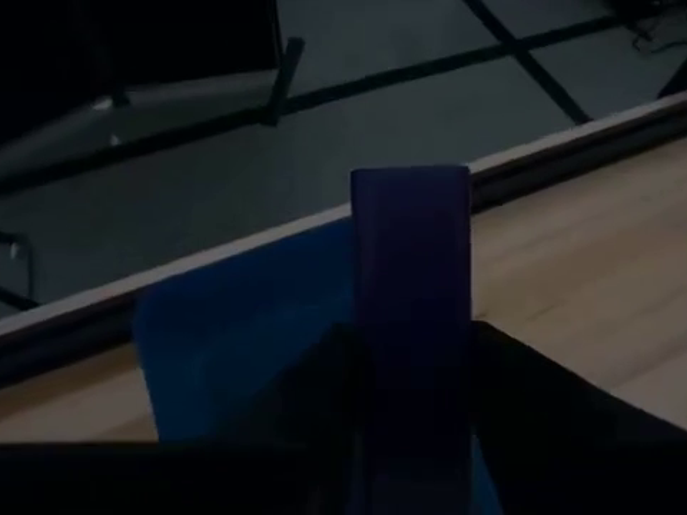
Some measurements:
Give me the range from the camera to the spot at pixel column 321, row 23. [mm] Leave out the unit.

1807

camera to the purple block at column 408, row 288 distance pls
[mm] Leave out the unit.

95

What's farther from the viewpoint: the spot at pixel column 308, row 275 or the spot at pixel column 546, row 365?

spot at pixel column 308, row 275

In the actual world, the spot at pixel column 308, row 275 is how far from the purple block at column 408, row 288 in mm? Leave out the unit.

150

The spot at pixel column 25, row 338 vs the spot at pixel column 374, row 110: is the first one farther from the camera? Return a boolean.

false

